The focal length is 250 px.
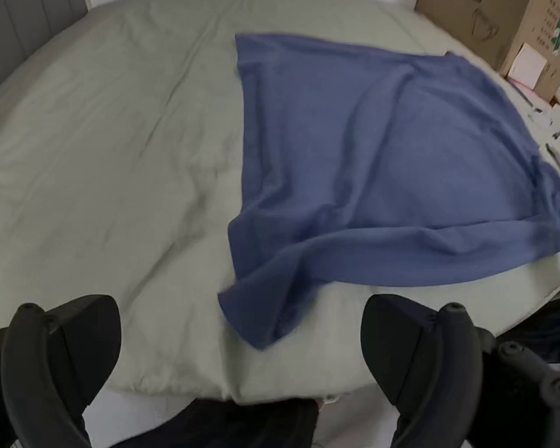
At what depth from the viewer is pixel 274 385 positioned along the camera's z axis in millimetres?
142

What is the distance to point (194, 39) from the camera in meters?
0.339

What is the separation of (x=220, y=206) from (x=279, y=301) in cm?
8.7

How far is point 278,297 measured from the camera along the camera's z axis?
0.511 feet

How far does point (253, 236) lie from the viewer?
18.1 centimetres

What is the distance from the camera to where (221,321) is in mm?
155

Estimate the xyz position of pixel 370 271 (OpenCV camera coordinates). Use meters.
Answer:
(0.067, 0.036, 0.179)

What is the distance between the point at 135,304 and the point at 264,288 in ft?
0.291

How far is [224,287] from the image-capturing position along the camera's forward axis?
0.543 feet

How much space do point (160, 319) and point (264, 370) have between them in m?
0.074

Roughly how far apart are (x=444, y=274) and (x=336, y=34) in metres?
0.473

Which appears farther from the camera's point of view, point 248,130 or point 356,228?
point 248,130

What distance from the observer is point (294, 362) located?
0.495 feet

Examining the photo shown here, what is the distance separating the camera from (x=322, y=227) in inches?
7.58

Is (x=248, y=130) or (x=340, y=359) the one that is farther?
(x=248, y=130)

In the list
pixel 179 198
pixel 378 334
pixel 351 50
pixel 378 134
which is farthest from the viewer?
pixel 351 50

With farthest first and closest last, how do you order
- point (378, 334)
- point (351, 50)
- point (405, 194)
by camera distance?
point (351, 50), point (405, 194), point (378, 334)

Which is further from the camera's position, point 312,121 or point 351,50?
point 351,50

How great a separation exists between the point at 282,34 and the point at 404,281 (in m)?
0.427

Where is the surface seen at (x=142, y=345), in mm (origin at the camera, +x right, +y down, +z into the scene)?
(-85, 84, 138)

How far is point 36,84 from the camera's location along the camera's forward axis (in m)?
0.261

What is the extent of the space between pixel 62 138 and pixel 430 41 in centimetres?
86.7

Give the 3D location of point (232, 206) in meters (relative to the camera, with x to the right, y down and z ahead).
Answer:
(-0.037, -0.013, 0.194)
